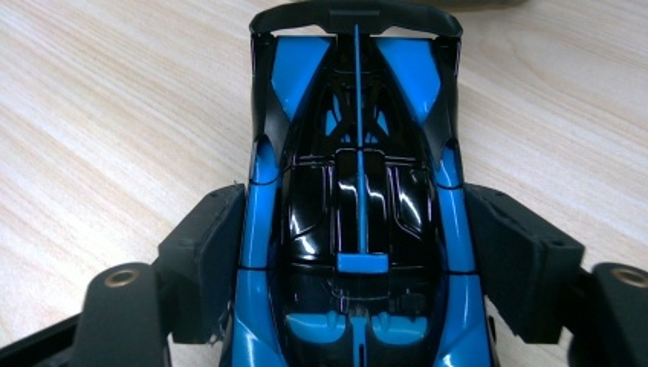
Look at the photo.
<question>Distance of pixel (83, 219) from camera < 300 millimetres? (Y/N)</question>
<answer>Y</answer>
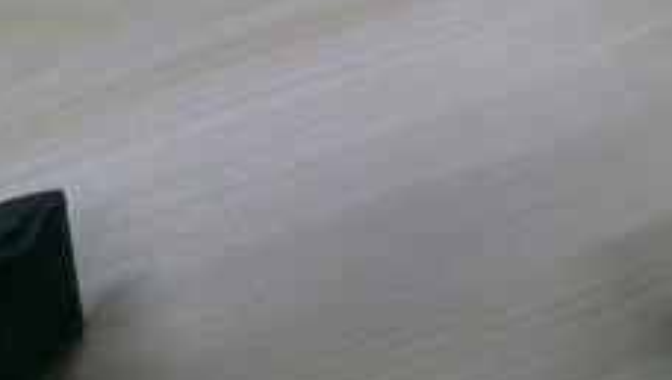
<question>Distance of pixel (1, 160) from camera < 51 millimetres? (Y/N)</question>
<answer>N</answer>
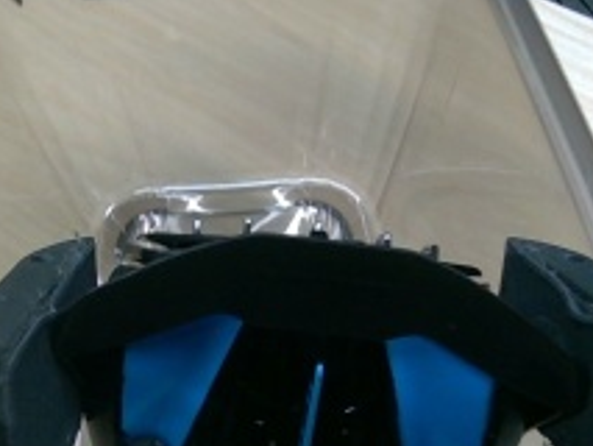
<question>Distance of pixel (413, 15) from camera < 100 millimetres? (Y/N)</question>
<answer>N</answer>
